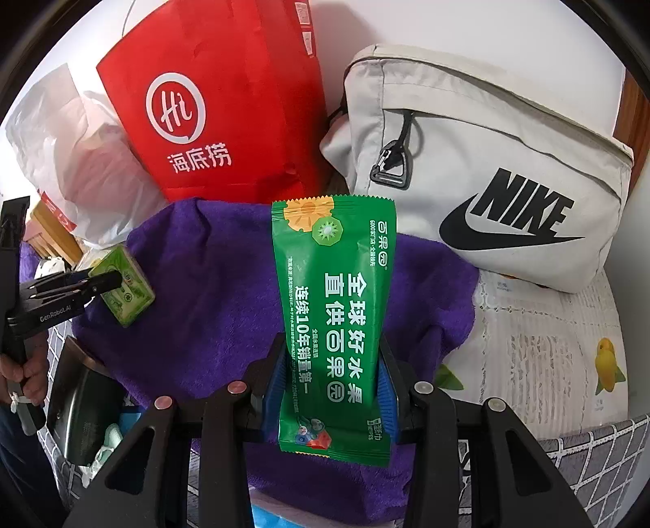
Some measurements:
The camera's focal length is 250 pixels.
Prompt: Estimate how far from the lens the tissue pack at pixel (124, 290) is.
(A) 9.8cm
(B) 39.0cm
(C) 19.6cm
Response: (C) 19.6cm

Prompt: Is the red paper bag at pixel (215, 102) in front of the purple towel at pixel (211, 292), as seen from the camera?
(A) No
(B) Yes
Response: (B) Yes

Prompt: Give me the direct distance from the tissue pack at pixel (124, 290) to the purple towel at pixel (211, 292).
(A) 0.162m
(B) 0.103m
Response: (B) 0.103m

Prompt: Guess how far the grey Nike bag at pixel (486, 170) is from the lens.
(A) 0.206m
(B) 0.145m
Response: (B) 0.145m

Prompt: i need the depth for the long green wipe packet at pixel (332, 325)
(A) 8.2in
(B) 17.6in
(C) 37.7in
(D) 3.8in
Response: (D) 3.8in

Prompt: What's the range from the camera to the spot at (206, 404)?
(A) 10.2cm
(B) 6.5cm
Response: (B) 6.5cm

